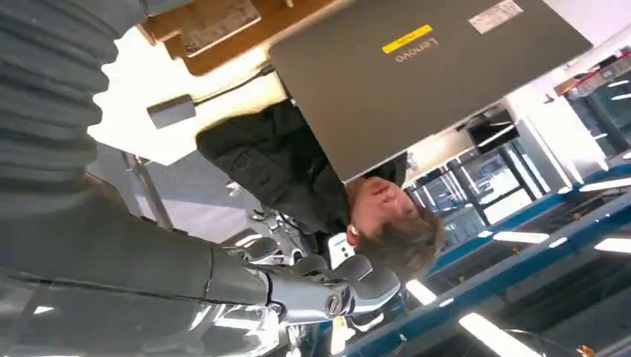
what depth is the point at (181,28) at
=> 22.9 cm
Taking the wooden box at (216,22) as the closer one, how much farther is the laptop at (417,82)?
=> 21.3 cm
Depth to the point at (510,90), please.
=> 41.4 cm
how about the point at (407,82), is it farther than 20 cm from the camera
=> Yes
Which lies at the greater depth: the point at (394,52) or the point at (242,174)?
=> The point at (242,174)
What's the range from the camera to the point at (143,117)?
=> 50.5 cm
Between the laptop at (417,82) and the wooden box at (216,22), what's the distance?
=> 29.7 cm
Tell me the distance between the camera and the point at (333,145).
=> 42.0 cm
